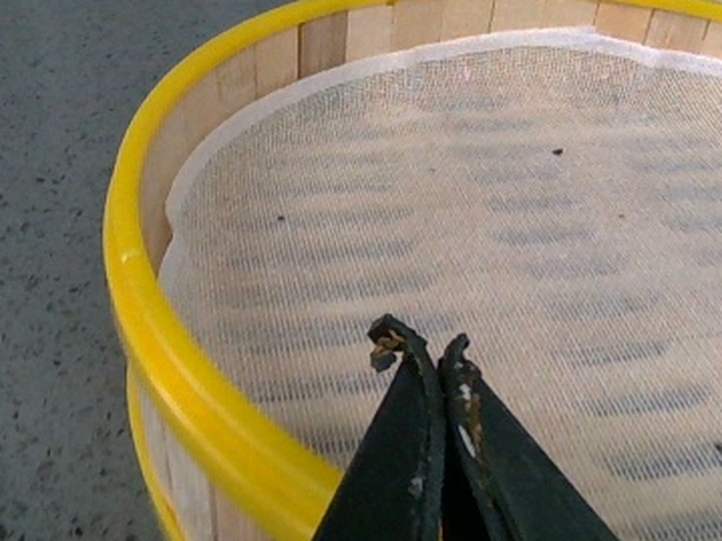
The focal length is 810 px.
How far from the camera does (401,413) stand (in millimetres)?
87

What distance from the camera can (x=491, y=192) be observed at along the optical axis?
22.7 cm

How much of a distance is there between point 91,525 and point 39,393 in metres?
0.04

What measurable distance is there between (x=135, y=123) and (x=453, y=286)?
82 millimetres

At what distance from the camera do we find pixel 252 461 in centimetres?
10.9

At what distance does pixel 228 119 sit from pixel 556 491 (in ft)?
0.53

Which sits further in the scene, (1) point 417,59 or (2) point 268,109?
(1) point 417,59

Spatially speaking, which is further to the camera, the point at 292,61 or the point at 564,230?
the point at 292,61

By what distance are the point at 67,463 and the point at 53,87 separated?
0.636 ft

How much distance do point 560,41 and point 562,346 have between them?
13.1 centimetres

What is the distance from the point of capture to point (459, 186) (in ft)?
0.75

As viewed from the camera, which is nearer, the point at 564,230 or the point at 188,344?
the point at 188,344

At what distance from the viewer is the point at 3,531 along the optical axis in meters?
0.17

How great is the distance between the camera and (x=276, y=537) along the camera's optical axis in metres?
0.11

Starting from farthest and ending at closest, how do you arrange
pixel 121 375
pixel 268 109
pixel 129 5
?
1. pixel 129 5
2. pixel 268 109
3. pixel 121 375

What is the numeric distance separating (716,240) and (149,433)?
15.2 cm

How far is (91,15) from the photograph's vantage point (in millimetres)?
385

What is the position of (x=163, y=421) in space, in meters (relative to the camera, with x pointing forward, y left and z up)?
(0.125, 0.030, -0.023)

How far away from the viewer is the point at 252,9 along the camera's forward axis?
397 millimetres

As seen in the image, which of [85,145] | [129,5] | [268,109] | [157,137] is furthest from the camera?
[129,5]

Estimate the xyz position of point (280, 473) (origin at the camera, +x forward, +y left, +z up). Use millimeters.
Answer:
(106, 11, -26)

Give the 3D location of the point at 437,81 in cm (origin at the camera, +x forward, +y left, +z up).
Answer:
(26.3, -2.5, 6.3)

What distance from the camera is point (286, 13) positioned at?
22.7 centimetres
